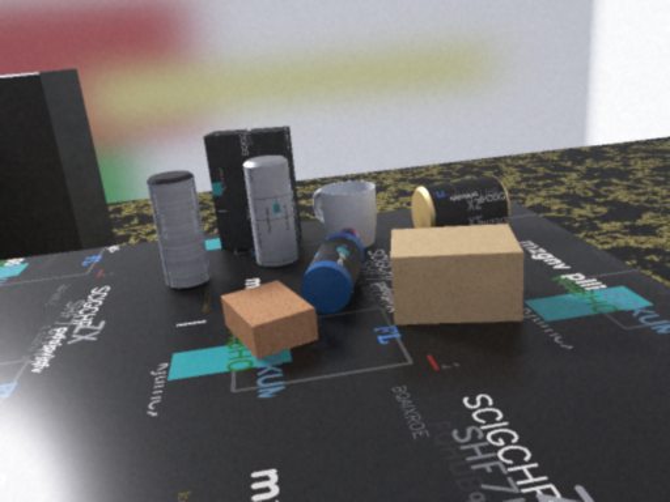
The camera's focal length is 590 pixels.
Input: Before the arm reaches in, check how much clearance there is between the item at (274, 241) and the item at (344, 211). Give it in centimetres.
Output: 5
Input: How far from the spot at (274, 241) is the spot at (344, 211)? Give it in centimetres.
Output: 10
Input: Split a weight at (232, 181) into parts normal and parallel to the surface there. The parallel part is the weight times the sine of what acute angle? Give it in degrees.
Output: 90
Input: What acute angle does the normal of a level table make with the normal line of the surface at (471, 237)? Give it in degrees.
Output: 0
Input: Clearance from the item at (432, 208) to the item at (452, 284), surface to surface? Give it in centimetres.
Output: 12
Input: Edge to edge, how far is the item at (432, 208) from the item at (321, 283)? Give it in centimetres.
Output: 9
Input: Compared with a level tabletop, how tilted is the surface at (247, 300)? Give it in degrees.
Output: 0
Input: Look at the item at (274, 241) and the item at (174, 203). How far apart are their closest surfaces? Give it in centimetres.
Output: 6
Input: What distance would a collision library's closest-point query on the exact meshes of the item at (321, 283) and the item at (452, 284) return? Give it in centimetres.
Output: 4
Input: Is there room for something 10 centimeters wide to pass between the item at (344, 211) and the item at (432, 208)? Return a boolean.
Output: False
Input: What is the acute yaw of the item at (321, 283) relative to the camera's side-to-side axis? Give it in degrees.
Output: 80
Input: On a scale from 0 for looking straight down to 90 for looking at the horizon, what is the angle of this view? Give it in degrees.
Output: 70
